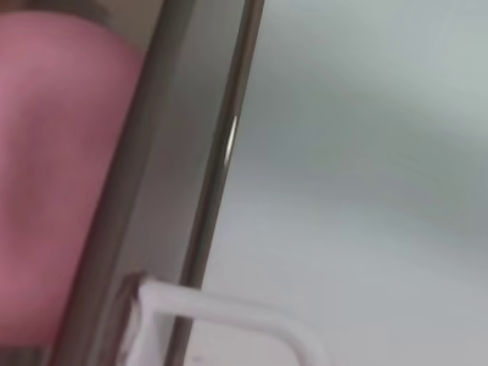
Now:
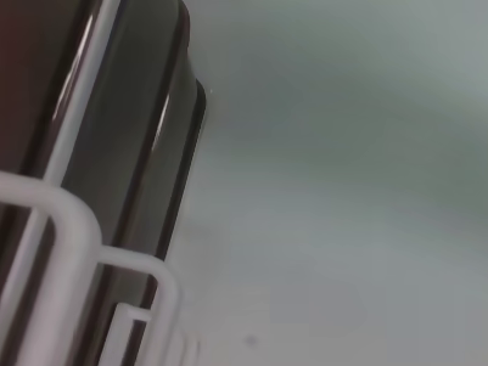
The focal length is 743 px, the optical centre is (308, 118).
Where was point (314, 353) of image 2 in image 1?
[258, 365]
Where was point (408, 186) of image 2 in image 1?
[354, 193]
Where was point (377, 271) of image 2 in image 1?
[323, 280]
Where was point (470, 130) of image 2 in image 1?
[416, 136]
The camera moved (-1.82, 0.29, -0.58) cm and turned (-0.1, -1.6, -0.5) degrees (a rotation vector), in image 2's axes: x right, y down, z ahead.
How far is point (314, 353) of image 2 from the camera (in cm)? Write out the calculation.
In image 1: (258, 365)
Lens distortion: small
With the camera's turn undone = (258, 365) rotated by (0.1, 1.6, 0.5) degrees = (277, 363)
Parallax in x = 277 − 314 = -37 px
Pixels from centre = 277 − 308 = -31 px
Depth = (focal length × move right − pixels from centre × move ahead) ÷ parallax = (743 × (-1.82) − (-31) × (-0.58)) ÷ (-37) = (-1352.26 − 17.98) ÷ (-37) = -1370.24 ÷ (-37) = 37.0 cm
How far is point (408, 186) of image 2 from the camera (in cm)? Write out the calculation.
In image 1: (354, 193)
Lens distortion: small
With the camera's turn undone = (354, 193) rotated by (0.1, 1.6, 0.5) degrees = (374, 192)
Parallax in x = 374 − 408 = -34 px
Pixels from centre = 374 − 308 = 66 px
Depth = (focal length × move right − pixels from centre × move ahead) ÷ parallax = (743 × (-1.82) − 66 × (-0.58)) ÷ (-34) = (-1352.26 − (-38.28)) ÷ (-34) = -1313.98 ÷ (-34) = 38.6 cm
